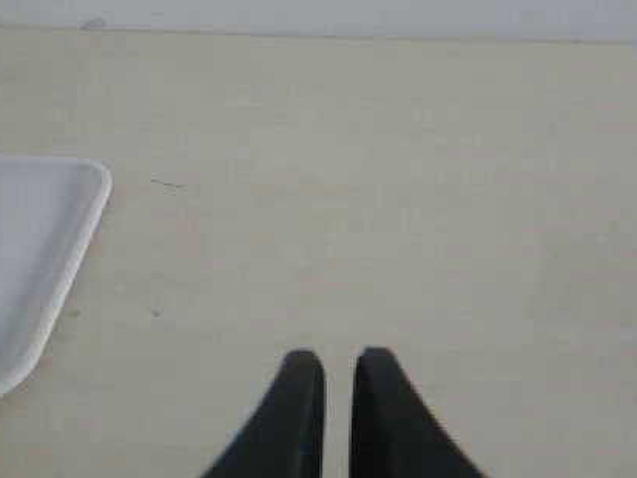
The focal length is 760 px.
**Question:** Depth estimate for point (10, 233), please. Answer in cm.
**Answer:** 44 cm.

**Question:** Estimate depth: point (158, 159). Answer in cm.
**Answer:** Close to 50 cm.

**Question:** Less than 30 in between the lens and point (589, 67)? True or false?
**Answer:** true

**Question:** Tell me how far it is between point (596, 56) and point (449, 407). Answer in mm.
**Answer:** I'd say 406 mm.

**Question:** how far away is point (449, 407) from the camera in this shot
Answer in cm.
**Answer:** Close to 34 cm.

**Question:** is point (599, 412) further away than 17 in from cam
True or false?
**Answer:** false

